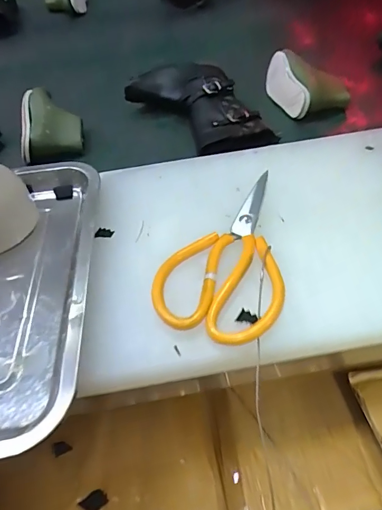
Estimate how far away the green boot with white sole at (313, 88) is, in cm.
56.7
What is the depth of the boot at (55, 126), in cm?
53.8
